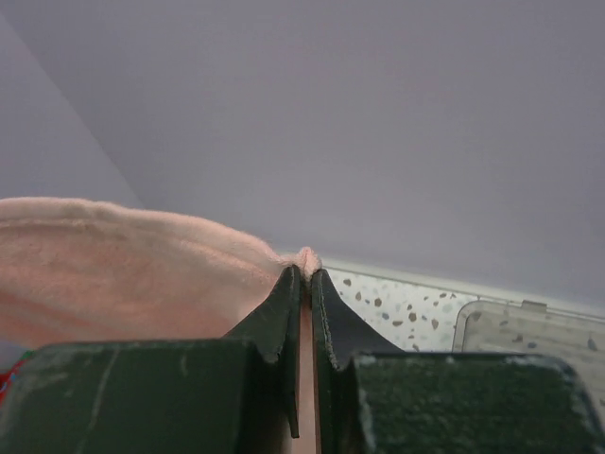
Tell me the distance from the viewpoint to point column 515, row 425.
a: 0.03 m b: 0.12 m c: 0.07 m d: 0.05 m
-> a: 0.03 m
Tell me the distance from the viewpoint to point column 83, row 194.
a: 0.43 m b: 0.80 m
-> b: 0.80 m
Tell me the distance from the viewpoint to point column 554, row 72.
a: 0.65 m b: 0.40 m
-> b: 0.40 m
